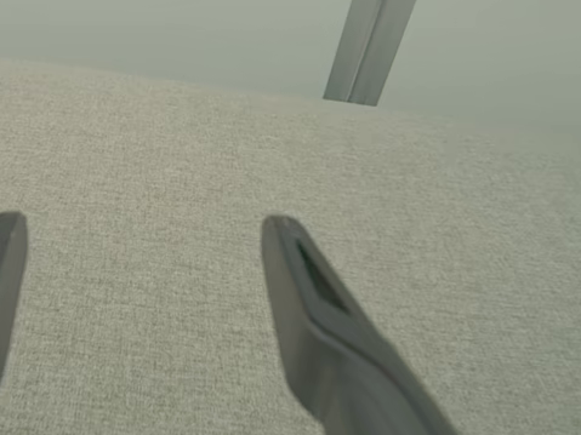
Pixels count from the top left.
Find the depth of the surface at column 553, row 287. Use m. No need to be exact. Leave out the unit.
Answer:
0.34
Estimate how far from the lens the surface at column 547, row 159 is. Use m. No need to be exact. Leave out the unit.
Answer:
0.48
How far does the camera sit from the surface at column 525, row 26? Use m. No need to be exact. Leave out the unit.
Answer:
0.81
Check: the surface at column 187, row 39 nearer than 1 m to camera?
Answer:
yep
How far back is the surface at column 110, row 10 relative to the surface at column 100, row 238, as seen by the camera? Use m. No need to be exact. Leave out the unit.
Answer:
0.44
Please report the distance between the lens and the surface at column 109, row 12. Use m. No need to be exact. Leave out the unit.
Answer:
0.72
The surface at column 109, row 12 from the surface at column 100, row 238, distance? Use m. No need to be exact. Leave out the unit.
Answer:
0.54
